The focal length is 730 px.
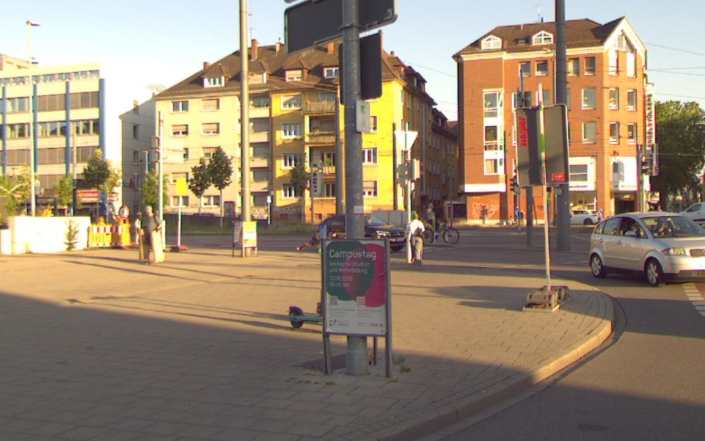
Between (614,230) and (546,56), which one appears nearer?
(614,230)

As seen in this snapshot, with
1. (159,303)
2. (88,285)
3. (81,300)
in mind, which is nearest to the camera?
(159,303)

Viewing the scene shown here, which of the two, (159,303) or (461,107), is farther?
(461,107)

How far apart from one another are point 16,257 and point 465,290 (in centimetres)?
1621

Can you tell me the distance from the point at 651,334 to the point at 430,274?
8.76m

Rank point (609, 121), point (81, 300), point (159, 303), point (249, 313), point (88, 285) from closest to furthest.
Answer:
point (249, 313) → point (159, 303) → point (81, 300) → point (88, 285) → point (609, 121)

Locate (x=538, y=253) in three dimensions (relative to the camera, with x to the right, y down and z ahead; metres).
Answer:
(6.30, 1.06, 24.71)

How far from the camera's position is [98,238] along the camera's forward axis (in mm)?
35911

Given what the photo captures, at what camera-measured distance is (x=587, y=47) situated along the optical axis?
71325 mm

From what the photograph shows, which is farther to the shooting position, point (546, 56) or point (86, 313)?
point (546, 56)

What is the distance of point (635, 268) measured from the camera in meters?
16.2

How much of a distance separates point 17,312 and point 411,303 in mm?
6376

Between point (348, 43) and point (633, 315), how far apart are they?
6.69 metres

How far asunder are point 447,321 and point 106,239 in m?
25.5

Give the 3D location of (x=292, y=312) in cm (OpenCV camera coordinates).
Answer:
(-82, 121, 1001)

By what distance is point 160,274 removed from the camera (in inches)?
747

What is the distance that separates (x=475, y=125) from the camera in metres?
73.5

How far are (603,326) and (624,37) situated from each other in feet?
228

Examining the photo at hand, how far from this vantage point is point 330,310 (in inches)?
274

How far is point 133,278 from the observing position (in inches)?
705

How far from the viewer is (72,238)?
30.6 meters

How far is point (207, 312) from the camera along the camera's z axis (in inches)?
448

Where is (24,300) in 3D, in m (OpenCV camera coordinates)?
(-6.10, 1.43, 13.51)
